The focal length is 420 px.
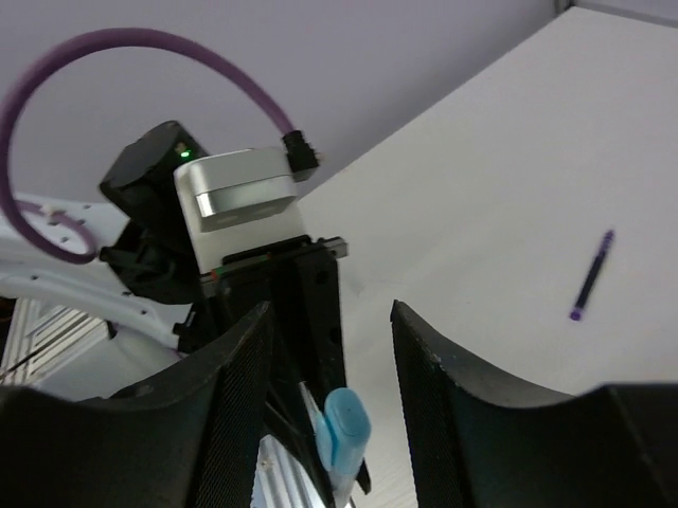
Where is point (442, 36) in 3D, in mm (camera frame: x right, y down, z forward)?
(182, -377, 709)

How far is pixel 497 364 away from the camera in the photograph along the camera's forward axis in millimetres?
427

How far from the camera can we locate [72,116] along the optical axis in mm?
575

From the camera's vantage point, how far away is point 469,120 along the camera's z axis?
65.7 centimetres

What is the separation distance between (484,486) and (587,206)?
0.507 metres

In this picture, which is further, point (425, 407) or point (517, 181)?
point (517, 181)

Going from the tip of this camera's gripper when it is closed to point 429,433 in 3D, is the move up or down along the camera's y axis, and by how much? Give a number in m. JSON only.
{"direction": "down", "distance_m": 0.019}

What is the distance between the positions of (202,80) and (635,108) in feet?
1.950

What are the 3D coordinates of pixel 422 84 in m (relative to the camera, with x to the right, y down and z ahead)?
(0.155, -0.312, 0.752)

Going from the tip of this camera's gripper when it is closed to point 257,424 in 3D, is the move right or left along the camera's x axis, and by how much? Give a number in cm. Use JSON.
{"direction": "left", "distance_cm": 2.0}

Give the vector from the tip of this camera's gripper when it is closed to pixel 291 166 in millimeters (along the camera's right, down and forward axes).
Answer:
(-18, -60, 35)

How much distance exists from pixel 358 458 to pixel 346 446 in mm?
17

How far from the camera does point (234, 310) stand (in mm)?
194

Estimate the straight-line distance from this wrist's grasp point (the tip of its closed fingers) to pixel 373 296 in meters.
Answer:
0.401

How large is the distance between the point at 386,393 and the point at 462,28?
24.61 inches

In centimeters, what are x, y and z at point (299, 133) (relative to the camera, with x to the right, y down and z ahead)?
(-1.7, -5.6, 19.0)

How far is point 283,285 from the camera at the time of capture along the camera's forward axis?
0.698 feet

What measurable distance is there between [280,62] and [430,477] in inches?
25.71

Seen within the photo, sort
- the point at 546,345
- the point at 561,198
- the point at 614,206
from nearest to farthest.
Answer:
the point at 546,345
the point at 614,206
the point at 561,198

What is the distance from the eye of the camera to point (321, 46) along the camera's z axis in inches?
25.29

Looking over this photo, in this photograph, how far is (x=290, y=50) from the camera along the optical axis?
63.0 cm

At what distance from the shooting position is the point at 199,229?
19.2 cm

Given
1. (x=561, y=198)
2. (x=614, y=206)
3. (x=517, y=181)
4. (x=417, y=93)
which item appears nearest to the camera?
(x=614, y=206)

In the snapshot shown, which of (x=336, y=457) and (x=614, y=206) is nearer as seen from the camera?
(x=336, y=457)

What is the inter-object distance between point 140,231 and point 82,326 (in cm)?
61.5

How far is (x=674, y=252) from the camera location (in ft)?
1.355

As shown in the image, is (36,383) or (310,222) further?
(36,383)
